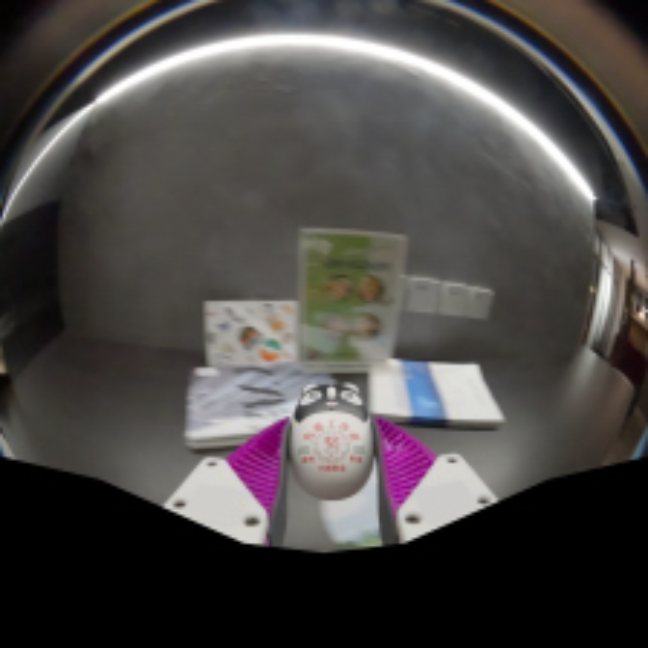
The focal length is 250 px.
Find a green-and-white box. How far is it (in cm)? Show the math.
Position in the image: (342, 293)
Endpoints: (299, 297), (400, 297)
Apparent size = 400 - 299 = 101 px
Physical size: about 21.8 cm
Depth = focal length * physical size / apparent size = 250 * 21.8 / 101 = 54.0 cm
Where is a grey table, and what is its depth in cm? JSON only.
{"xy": [117, 391], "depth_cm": 38.8}
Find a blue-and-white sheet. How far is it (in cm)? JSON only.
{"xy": [435, 389], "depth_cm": 51.1}
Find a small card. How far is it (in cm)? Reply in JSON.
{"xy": [247, 328], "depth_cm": 56.4}
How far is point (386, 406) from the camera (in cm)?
45.5
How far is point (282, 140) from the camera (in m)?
0.464
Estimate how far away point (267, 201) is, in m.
0.512
